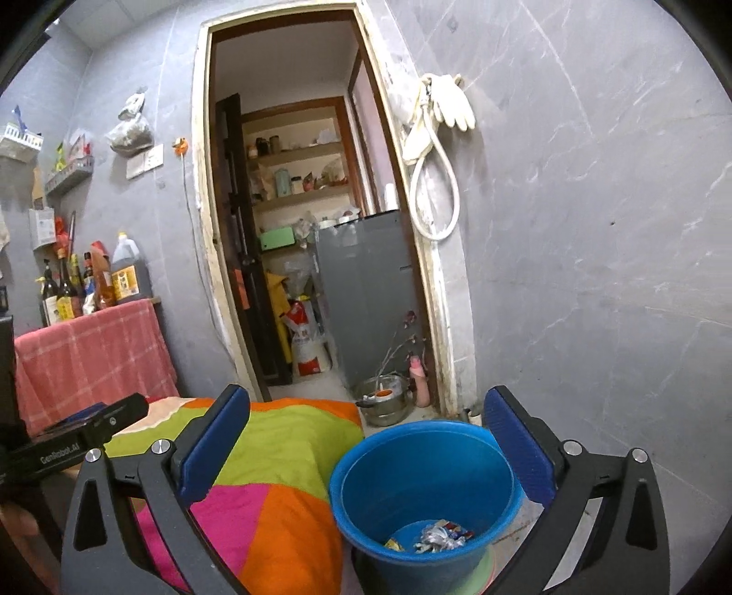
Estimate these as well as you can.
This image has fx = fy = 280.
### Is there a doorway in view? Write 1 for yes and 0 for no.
1

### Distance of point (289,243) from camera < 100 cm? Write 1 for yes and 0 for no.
0

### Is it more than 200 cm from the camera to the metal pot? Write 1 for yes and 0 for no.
0

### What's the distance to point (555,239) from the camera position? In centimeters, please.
It's roughly 49.6 cm from the lens.

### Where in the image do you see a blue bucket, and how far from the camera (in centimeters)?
(426,494), 44.4 cm

